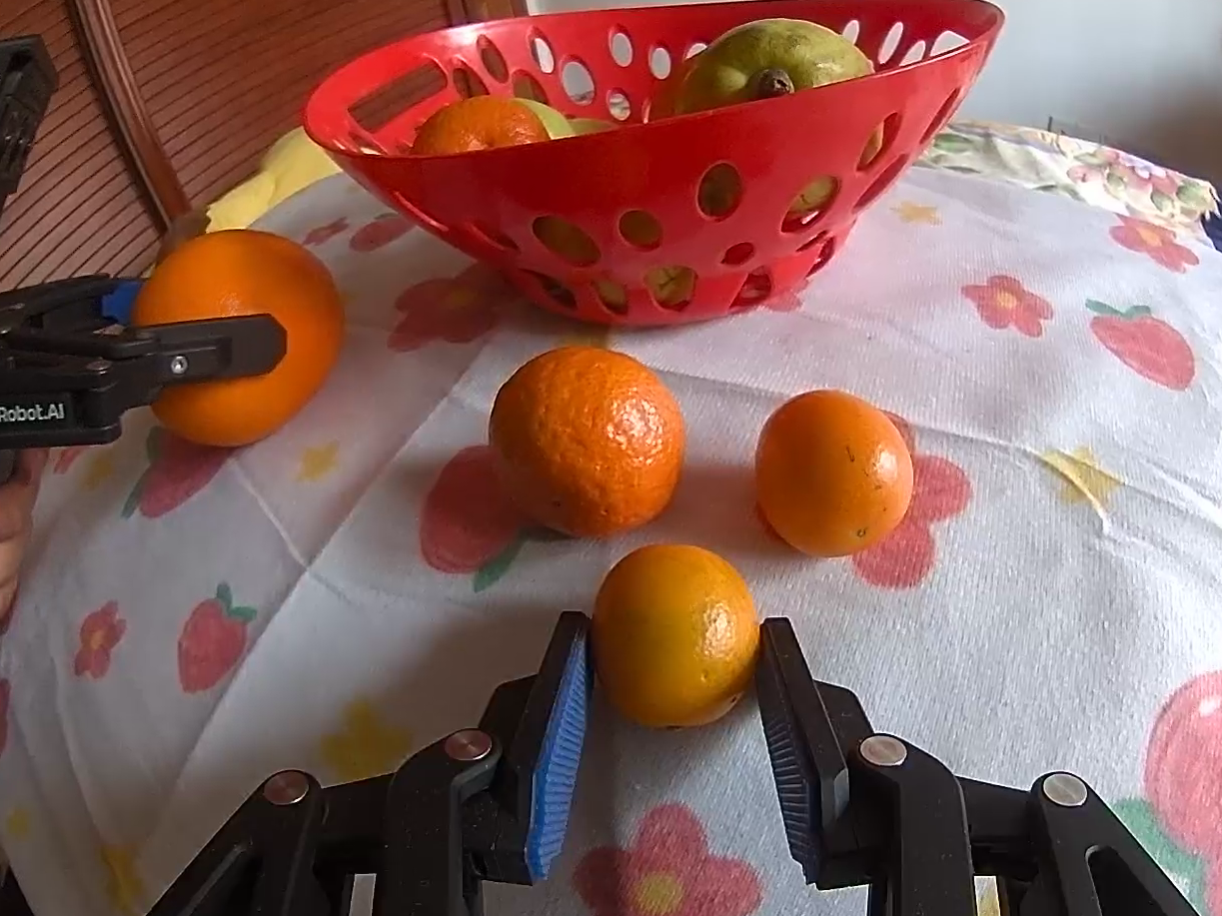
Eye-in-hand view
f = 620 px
Question: Determine the physical width of the small orange. Report lengths in cm. Reply in plain English.
Answer: Just about 3.1 cm.

Question: Please determine how far apart the red basket seen at (649, 211) and the small orange seen at (677, 635) are. Report lengths in cm. Reply in plain English.
Answer: ~9.3 cm

Question: Which has the lower depth value, the red basket or the small orange? Reply in plain English.
Answer: The small orange, by the look of it.

